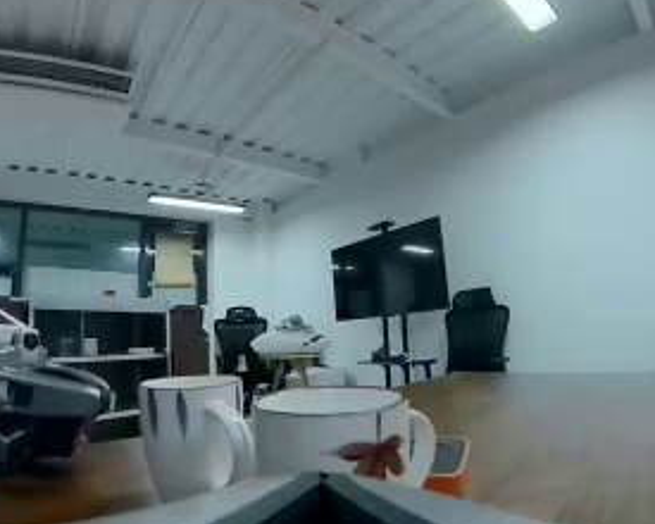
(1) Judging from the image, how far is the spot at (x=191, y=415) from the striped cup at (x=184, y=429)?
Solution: 0.01 m
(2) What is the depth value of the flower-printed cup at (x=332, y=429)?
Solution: 0.13 m
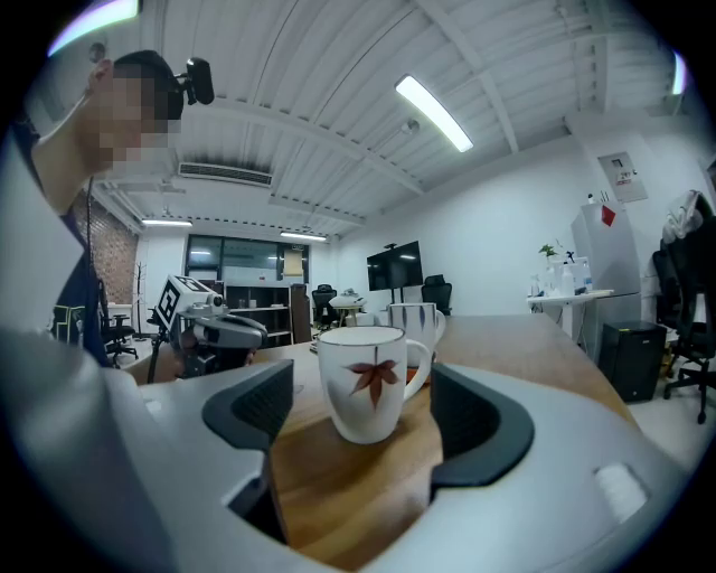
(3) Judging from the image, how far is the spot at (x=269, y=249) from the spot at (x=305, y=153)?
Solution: 3.21 m
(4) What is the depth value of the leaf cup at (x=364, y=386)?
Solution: 0.11 m
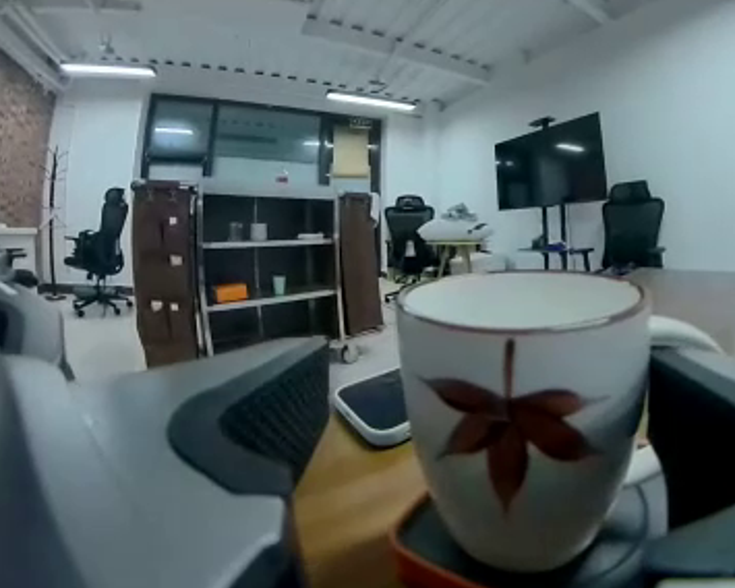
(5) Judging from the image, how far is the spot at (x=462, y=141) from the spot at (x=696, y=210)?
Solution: 3.23 m
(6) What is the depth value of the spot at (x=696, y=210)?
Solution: 1.32 m
